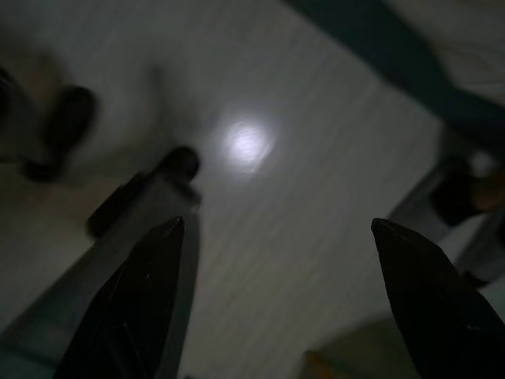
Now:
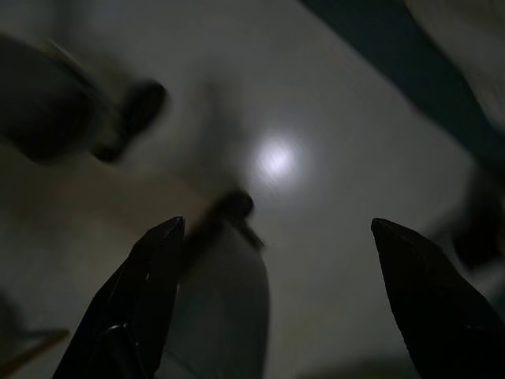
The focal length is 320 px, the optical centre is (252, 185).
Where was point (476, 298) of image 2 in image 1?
on the gripper
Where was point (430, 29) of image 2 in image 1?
out of view
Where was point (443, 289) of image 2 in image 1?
on the gripper
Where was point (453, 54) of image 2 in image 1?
[419, 18]
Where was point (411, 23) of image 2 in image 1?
out of view
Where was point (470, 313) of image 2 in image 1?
on the gripper
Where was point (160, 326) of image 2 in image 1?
on the gripper
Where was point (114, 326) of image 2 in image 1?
on the gripper
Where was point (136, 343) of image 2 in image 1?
on the gripper
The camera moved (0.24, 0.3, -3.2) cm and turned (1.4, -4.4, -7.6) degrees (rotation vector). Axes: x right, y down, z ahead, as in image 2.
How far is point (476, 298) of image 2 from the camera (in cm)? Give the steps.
Match in image 1: it moves with the camera, so can't triangulate
Depth ≈ 7.2 cm
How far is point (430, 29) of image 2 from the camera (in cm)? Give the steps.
Match in image 1: out of view, so can't triangulate
Depth ≈ 41.0 cm
